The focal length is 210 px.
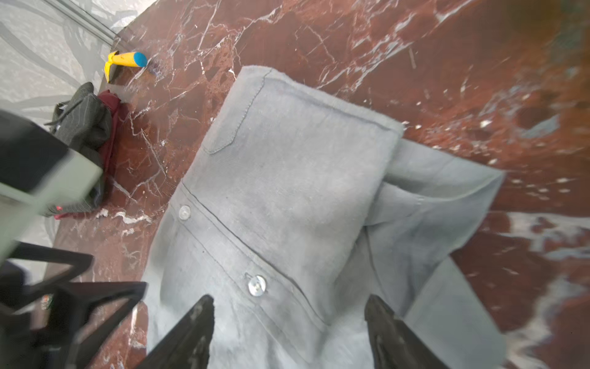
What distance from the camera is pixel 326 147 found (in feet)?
0.52

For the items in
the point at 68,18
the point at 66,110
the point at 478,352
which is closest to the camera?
the point at 478,352

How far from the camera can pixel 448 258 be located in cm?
11.9

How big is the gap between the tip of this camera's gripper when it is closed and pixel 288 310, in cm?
5.7

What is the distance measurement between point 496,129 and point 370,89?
0.293 feet

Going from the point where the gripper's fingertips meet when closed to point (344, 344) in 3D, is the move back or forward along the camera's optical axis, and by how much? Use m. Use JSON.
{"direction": "forward", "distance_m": 0.048}

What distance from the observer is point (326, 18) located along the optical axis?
222 millimetres

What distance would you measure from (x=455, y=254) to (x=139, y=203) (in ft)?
1.28

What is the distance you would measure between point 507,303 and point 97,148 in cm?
58.5

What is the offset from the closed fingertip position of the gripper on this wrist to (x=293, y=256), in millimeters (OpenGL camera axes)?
(6, 3, -56)

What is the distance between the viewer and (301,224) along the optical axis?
153 mm

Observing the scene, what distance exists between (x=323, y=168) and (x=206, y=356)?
0.382 ft

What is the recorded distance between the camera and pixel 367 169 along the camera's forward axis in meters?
0.14

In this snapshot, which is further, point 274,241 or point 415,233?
point 274,241

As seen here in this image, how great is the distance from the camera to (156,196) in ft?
1.00

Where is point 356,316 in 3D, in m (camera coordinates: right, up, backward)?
(0.048, -0.084, -0.142)

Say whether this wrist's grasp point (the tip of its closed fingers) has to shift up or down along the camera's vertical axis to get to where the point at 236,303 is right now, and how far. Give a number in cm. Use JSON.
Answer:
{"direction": "down", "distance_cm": 3.9}

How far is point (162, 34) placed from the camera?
0.43 meters

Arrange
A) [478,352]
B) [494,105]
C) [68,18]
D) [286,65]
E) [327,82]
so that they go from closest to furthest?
[478,352] → [494,105] → [327,82] → [286,65] → [68,18]

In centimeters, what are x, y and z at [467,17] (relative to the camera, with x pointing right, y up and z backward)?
(13.4, 11.8, -15.5)

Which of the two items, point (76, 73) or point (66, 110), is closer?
point (66, 110)

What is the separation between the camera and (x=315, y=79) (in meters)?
0.21

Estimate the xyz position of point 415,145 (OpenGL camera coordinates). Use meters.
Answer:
(0.091, 0.027, -0.147)

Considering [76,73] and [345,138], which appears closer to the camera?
[345,138]

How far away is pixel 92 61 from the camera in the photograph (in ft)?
2.00

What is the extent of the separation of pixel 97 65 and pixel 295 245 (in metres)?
0.83

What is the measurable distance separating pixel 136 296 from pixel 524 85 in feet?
1.04
